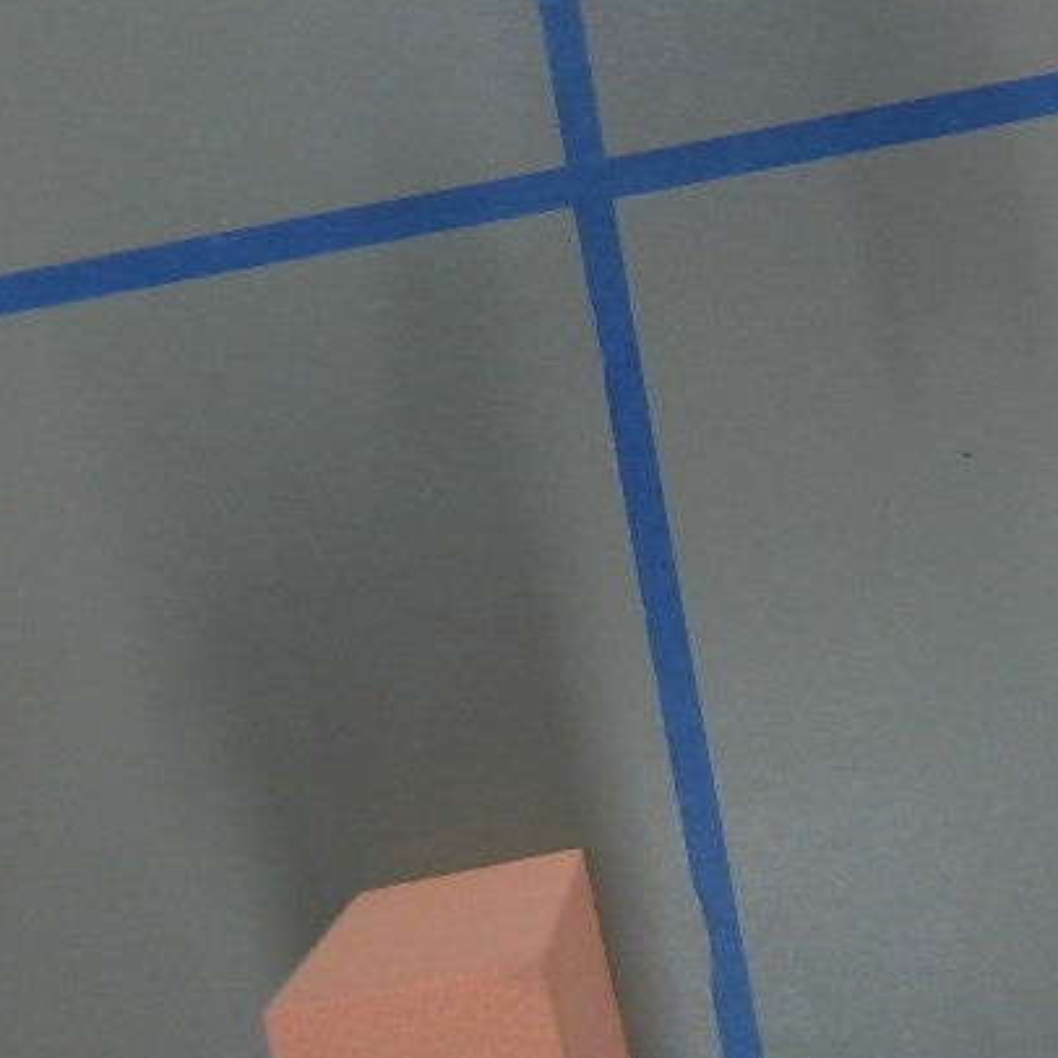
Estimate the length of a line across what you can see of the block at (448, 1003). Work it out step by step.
Physical size ≈ 8.3 cm
Opposite edges: (269, 1039), (609, 971)
Apparent size = √((609 − 269)² + (1039 − 971)²) = 347 px
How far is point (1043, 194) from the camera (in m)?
0.30
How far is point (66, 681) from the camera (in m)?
0.32
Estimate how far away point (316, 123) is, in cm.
30.7
